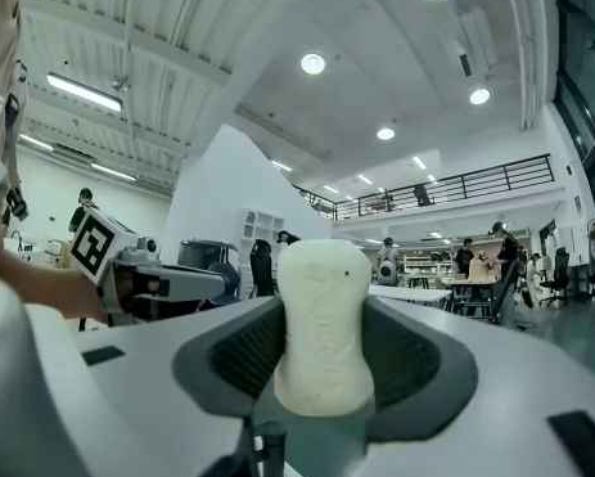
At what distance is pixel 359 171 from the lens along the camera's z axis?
732.9 cm

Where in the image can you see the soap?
(324,324)

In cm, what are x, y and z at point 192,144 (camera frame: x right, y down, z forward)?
(-174.4, -143.4, 273.0)

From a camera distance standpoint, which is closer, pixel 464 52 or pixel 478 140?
pixel 464 52

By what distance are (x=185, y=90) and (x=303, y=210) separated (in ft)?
12.362

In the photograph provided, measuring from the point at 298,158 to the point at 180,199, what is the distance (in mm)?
6356

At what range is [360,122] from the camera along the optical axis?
5572 mm

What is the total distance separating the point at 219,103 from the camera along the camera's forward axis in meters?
1.619

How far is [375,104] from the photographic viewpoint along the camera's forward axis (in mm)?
4726

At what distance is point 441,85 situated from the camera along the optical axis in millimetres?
3415

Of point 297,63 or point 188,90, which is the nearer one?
point 188,90

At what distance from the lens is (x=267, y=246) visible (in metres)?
2.175

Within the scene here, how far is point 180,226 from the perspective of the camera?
2.764 meters

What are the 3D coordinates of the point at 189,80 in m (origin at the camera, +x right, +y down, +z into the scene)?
(-1.238, -1.623, 1.550)

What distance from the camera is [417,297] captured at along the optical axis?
1.207 metres

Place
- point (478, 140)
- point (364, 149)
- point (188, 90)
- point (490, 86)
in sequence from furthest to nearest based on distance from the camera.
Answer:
point (364, 149) > point (478, 140) > point (490, 86) > point (188, 90)

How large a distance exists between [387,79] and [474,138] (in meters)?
3.368

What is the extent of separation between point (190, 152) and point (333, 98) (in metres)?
4.444
